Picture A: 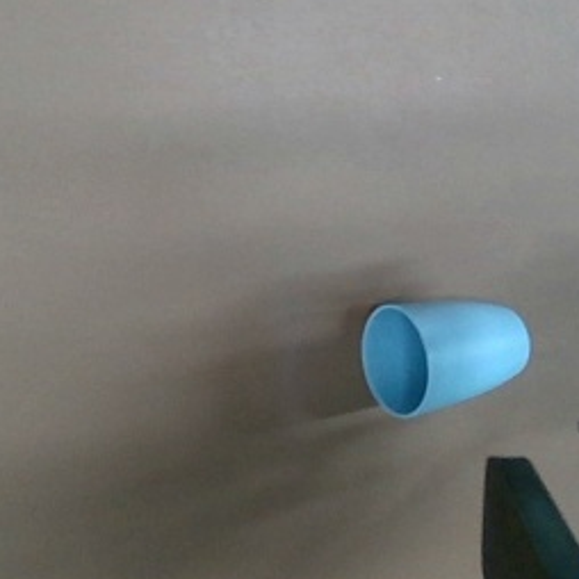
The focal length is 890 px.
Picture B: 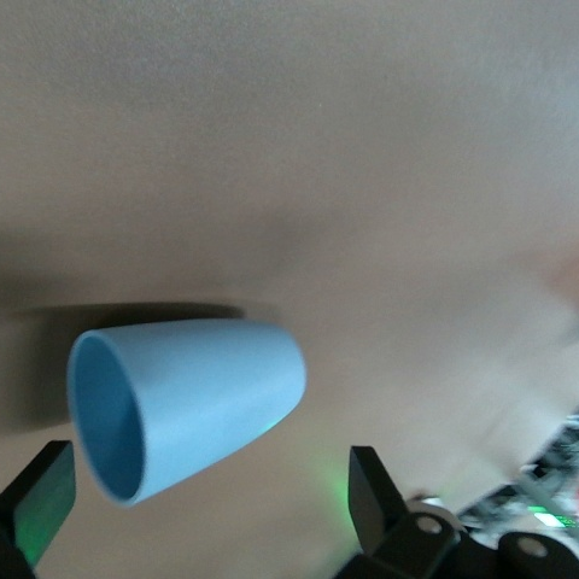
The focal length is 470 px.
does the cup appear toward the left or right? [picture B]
Left.

